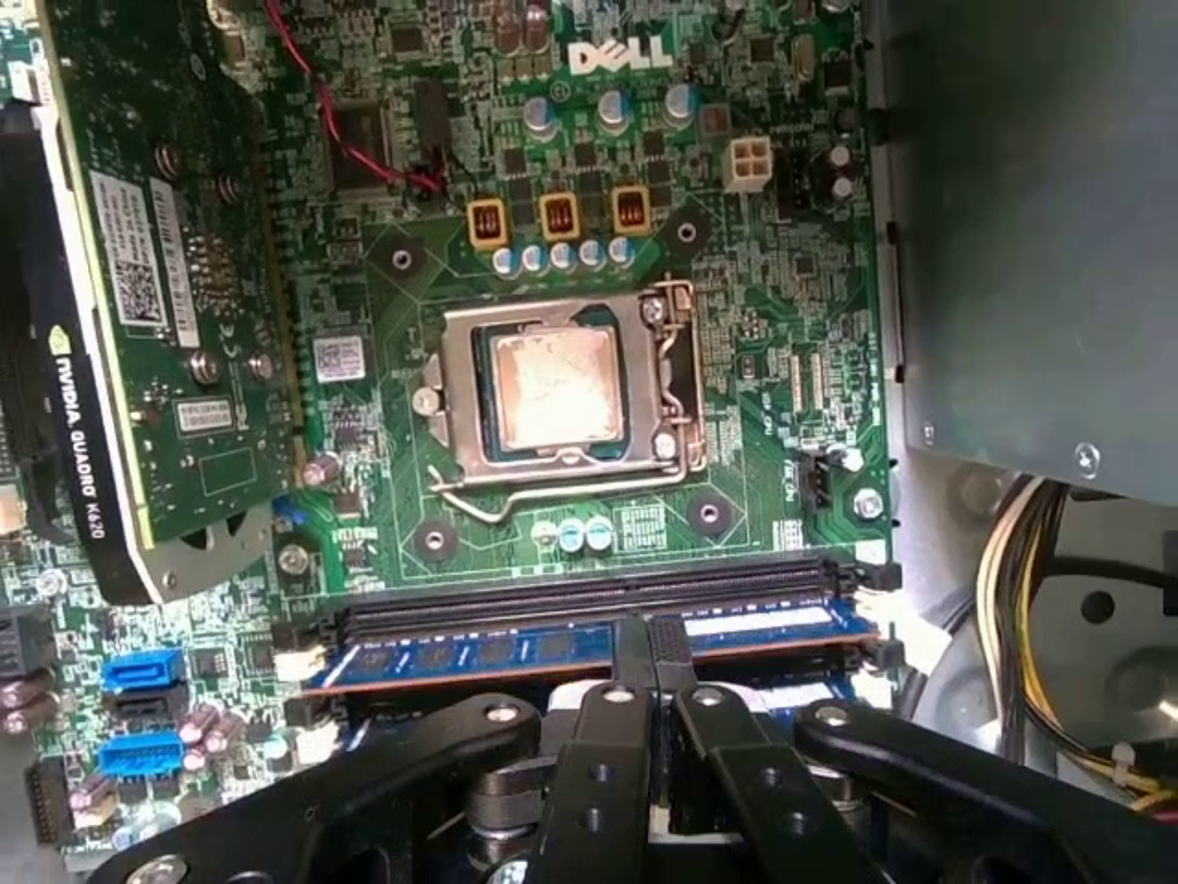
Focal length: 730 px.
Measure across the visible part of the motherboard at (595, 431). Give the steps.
Physical size: about 17.7 cm
Edge pixels: (118, 433), (883, 430)
Size in the image = sqrt((883 - 118)^2 + (433 - 430)^2) = 765 px
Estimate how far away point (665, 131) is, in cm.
18.9
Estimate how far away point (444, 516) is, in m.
0.199
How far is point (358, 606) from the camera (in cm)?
19.6
